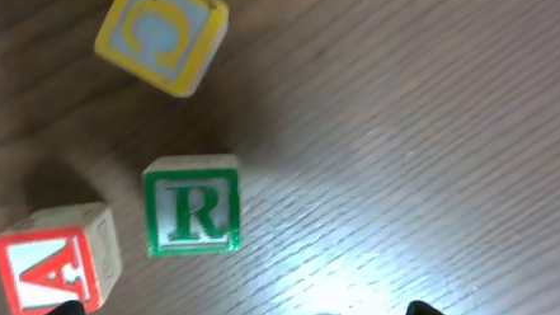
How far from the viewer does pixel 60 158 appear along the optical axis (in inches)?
5.77

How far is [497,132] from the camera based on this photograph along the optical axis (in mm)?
169

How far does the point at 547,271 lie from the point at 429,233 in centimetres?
5.6

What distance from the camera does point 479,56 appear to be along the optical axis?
0.16 m

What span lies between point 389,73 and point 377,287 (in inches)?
3.38

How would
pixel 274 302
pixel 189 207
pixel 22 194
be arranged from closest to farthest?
pixel 189 207
pixel 22 194
pixel 274 302

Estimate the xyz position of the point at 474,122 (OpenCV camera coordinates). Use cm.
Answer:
(7.4, -1.3, 16.7)

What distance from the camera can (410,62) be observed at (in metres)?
0.16

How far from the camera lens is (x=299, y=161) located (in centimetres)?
15.9

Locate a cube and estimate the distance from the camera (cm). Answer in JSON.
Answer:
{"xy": [59, 273], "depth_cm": 12.3}

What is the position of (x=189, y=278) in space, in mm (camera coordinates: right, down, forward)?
(-36, 49, 160)

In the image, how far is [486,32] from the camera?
6.40 inches

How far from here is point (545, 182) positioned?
0.17 m

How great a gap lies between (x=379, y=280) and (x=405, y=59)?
0.09 m

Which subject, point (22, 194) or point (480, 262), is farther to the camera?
point (480, 262)

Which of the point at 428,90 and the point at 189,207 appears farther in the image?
the point at 428,90

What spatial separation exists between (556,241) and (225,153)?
0.466 feet

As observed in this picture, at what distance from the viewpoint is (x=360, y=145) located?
0.531 feet
